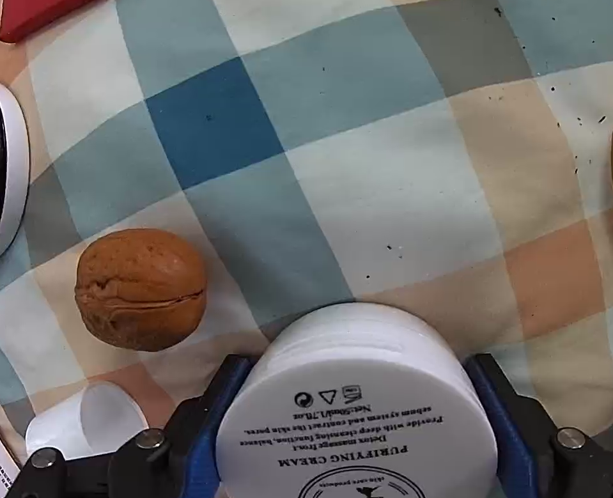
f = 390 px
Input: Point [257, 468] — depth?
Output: 10 cm
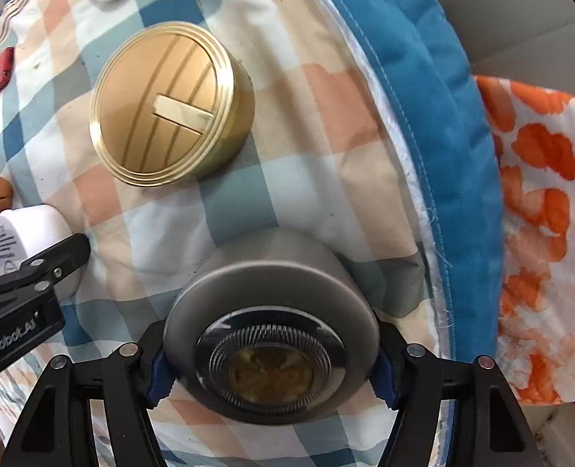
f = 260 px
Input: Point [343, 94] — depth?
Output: 11 cm
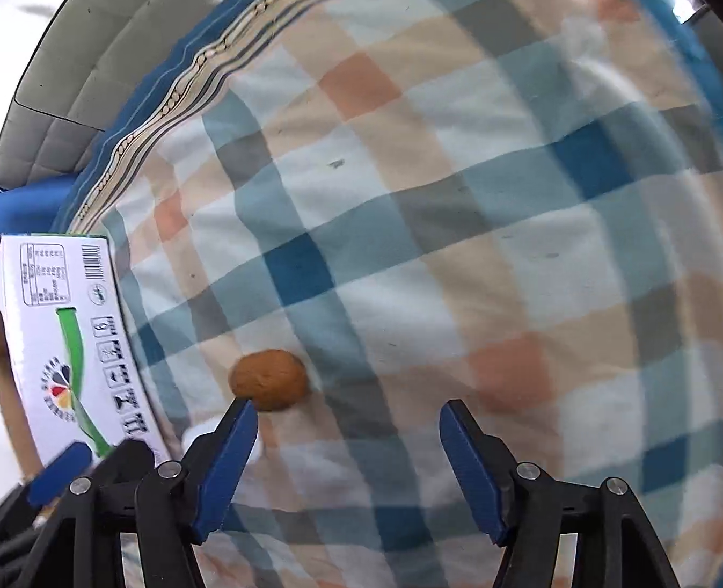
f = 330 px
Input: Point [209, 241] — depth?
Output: 18 cm
